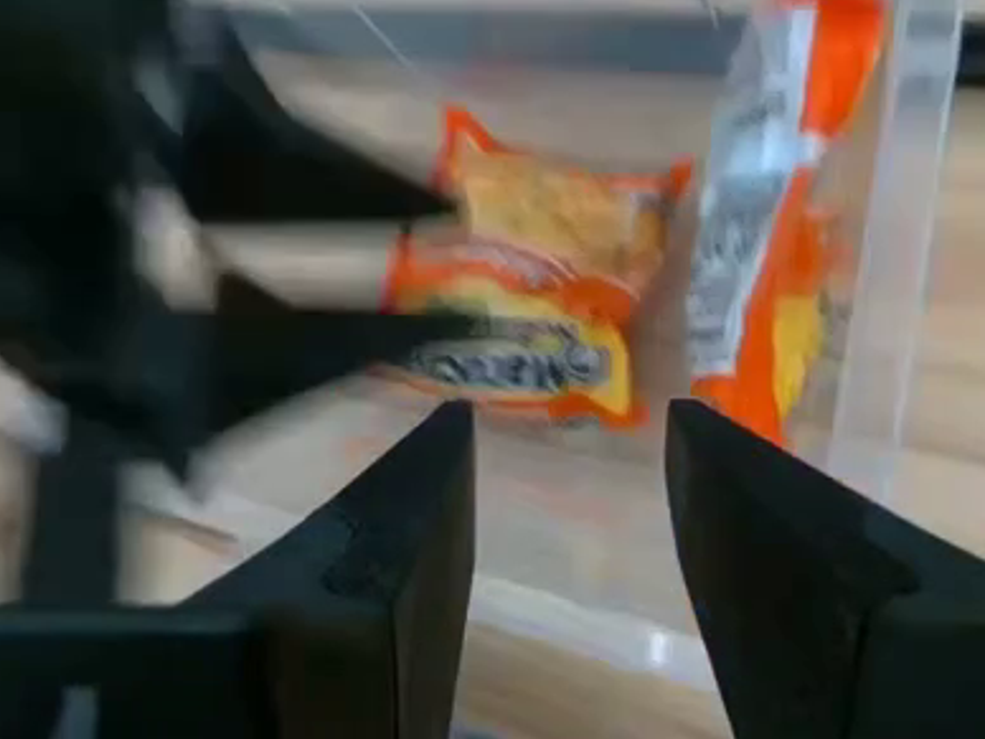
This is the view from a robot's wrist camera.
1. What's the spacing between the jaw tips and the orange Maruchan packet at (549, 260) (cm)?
~19.6 centimeters
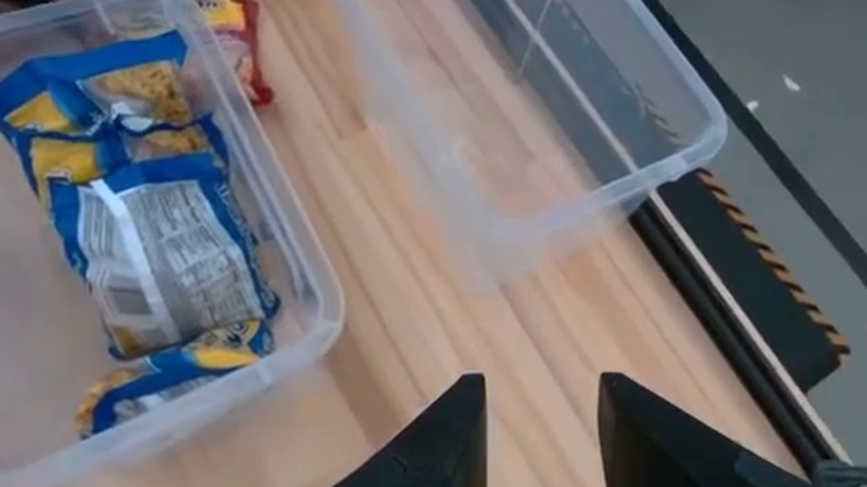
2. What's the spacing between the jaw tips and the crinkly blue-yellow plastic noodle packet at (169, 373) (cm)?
~27.6 centimeters
